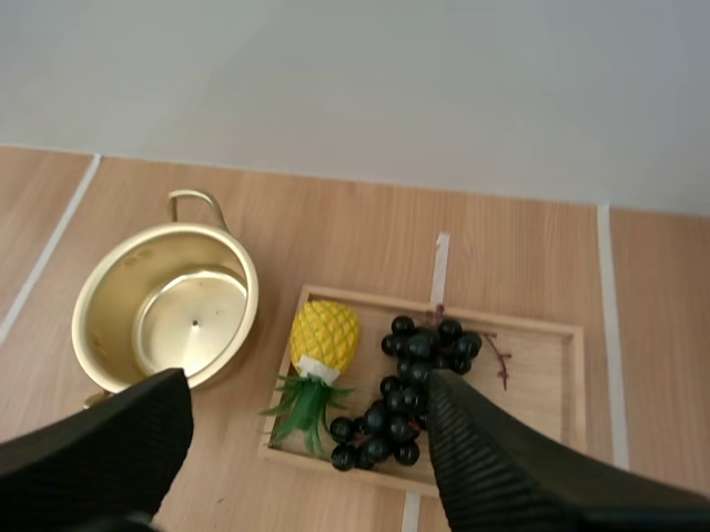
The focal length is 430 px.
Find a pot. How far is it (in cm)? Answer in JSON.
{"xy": [171, 299], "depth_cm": 44.5}
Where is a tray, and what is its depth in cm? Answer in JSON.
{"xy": [544, 396], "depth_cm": 37.2}
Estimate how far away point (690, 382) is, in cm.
37.3
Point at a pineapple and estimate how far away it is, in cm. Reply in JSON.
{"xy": [326, 327], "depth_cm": 35.7}
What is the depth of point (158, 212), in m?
0.511
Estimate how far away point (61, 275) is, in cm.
48.3
